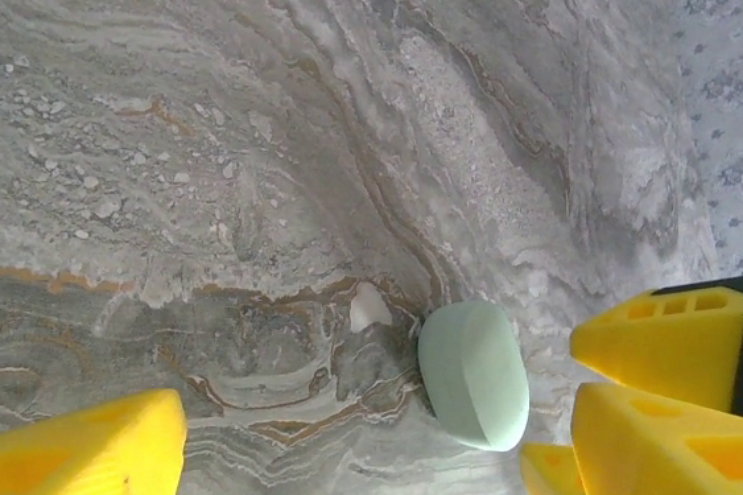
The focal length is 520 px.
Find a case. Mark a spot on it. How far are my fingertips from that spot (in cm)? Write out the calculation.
Where the fingertips would meet: at (375, 414), depth ≈ 9.3 cm
Case: at (474, 375), depth ≈ 19.4 cm
Forward = object depth − fingertip depth = 19.4 − 9.3 = 10.1 cm
Right of the fingertips ≈ 3.9 cm
Down from the fingertips ≈ 2.3 cm
Distance = √(forward² + right² + down²) = √(10.1² + 3.9² + 2.3²) = 11.1 cm
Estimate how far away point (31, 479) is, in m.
0.072
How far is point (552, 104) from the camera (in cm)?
33.9
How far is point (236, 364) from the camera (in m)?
0.151
